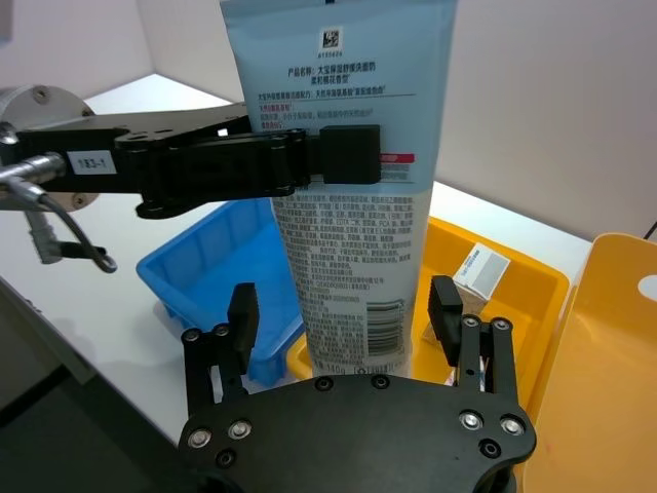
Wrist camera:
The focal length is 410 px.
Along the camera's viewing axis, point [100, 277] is 48.4 cm out.
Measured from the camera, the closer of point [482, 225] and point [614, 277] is point [614, 277].
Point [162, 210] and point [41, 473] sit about 114.6 cm from each other.
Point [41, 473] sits 92.1 cm from the camera.
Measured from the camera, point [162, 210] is 11.9 cm away.
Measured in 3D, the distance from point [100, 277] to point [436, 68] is 49.6 cm.
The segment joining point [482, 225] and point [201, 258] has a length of 37.1 cm.
